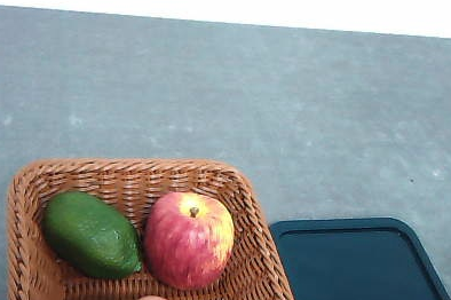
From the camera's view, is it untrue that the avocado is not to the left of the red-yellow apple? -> Yes.
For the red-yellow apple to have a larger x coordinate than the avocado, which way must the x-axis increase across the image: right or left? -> Right.
